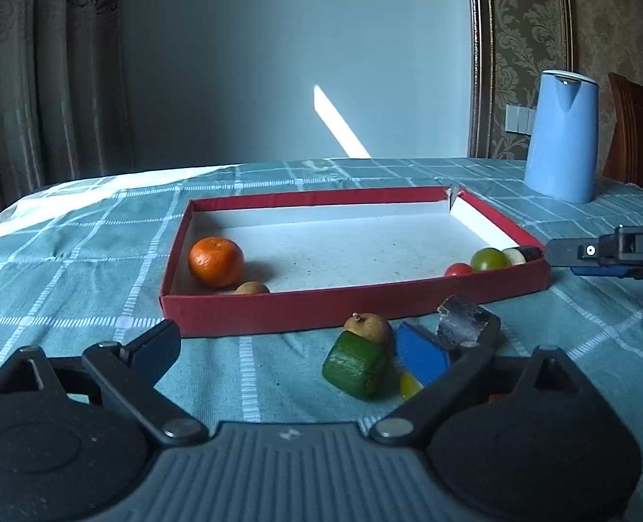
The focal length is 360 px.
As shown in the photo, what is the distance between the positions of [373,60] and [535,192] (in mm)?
748

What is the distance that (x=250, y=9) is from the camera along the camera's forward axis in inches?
38.94

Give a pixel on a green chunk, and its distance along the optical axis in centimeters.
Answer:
[356,364], 18.0 centimeters

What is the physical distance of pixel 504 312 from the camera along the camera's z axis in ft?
0.854

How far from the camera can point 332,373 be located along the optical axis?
0.185m

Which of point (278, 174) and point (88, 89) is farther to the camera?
point (88, 89)

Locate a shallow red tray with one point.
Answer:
[348, 305]

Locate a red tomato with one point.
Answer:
(459, 270)

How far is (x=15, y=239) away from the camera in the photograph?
344 millimetres

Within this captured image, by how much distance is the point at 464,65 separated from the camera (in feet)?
3.307

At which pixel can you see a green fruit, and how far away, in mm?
[489, 259], 277 mm

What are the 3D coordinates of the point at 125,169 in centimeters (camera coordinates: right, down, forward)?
(-73.9, -34.2, 119.8)

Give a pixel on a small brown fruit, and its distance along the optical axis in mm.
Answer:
[252,288], 237 mm

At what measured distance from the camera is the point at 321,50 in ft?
3.450

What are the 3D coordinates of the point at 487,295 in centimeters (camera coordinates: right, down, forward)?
(13.1, 2.9, 26.5)

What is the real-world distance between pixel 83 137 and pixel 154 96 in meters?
0.306

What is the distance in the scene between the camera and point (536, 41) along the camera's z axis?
2.927ft

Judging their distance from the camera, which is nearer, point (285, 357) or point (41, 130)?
point (285, 357)

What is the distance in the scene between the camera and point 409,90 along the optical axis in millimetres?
1090

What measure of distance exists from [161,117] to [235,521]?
1365 millimetres

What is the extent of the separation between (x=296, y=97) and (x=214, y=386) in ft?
3.675

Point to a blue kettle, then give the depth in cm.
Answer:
(563, 135), 51.1 cm

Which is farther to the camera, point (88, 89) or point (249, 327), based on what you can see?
point (88, 89)
